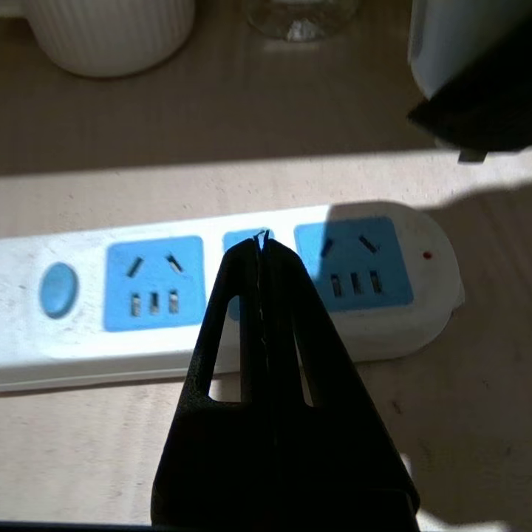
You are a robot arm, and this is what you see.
The round blue button: how wide? (Unit: inches) Return JSON.
=> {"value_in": 0.5}
Estimate the distance that separates the round blue button @ <60, 281> and the power strip @ <83, 304>. (Unit: inches) Return JSON.
=> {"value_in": 0.5}
